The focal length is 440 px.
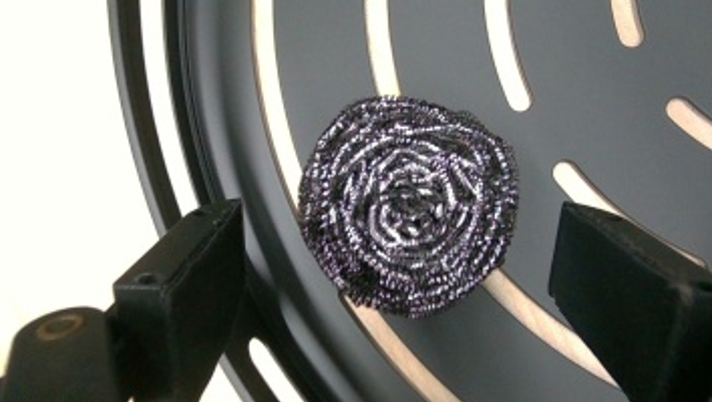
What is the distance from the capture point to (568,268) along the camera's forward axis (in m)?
0.094

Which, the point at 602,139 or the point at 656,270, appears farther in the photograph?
the point at 602,139

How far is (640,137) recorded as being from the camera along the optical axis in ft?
0.461

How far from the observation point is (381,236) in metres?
0.109

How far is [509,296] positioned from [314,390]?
0.073m

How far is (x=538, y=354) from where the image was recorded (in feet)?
0.471

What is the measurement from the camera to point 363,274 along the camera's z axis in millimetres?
111

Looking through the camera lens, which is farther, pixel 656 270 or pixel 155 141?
pixel 155 141

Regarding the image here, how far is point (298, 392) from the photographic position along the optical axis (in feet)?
0.481

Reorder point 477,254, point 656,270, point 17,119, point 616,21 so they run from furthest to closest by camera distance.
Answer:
point 17,119
point 616,21
point 477,254
point 656,270

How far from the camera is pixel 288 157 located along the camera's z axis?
0.152 m

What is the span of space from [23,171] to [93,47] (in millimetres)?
54

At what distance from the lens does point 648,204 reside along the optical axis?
14.0cm

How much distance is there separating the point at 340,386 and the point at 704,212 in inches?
5.17

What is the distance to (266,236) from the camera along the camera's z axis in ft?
0.496

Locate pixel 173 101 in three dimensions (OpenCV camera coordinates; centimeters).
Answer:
(-6.4, -3.5, 15.2)

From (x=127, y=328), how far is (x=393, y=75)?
114 millimetres

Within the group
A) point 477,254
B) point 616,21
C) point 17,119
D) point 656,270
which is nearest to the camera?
point 656,270

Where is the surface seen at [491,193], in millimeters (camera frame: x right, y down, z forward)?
(34, -2, 108)

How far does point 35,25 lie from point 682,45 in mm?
228

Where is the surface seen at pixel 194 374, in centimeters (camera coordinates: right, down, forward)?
(-2.7, 2.9, 7.3)

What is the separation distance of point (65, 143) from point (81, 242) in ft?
0.122

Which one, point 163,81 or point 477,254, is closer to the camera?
point 477,254
